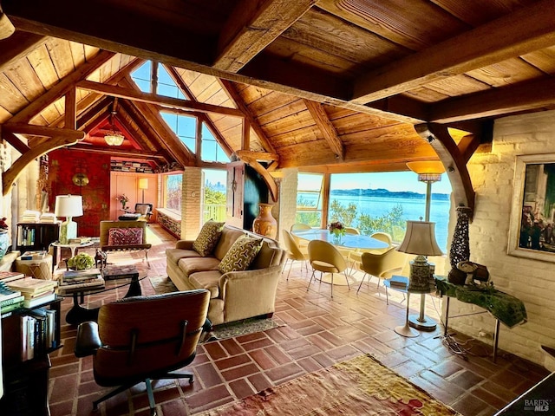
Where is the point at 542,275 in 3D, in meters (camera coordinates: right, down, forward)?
(2.48, 0.63, 2.72)

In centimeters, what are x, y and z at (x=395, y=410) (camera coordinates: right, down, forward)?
(84, 144, 207)

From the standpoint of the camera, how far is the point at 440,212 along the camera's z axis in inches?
215

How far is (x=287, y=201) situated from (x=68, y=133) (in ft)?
13.8

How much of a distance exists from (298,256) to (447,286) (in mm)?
2358

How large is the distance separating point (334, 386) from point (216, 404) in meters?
0.92

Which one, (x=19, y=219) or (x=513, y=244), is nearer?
(x=513, y=244)

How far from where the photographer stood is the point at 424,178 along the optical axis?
4.01 m

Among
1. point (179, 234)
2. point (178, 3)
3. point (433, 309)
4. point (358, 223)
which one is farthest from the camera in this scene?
point (179, 234)

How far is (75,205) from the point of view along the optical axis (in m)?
4.47

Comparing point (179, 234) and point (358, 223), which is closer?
point (358, 223)

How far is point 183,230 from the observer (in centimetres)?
780

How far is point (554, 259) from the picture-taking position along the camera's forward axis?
8.61 ft

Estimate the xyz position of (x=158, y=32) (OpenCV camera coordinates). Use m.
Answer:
(-0.62, -0.91, 1.51)

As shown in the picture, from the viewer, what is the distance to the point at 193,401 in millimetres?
2086

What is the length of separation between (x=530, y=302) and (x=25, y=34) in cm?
506

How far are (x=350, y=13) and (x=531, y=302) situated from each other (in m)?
3.10

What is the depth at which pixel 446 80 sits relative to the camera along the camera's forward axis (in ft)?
7.30

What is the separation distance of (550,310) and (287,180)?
15.9 ft

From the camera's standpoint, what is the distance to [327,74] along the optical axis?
7.02 ft

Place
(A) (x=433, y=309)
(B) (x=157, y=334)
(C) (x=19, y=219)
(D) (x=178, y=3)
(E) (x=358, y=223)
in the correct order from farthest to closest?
(E) (x=358, y=223) → (C) (x=19, y=219) → (A) (x=433, y=309) → (B) (x=157, y=334) → (D) (x=178, y=3)

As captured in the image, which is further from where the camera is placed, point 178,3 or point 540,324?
point 540,324

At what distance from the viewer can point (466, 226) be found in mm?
3143
